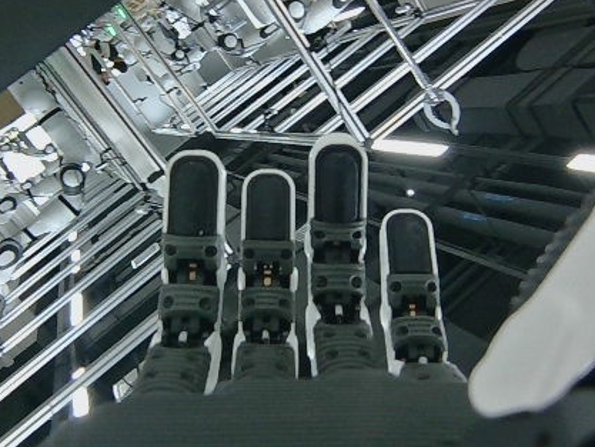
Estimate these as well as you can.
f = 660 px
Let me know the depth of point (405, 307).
21.8 cm
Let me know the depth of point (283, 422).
11.2 cm
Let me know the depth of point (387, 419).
11.2 cm
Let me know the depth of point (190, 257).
19.3 cm
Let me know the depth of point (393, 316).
22.3 cm
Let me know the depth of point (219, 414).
11.4 cm
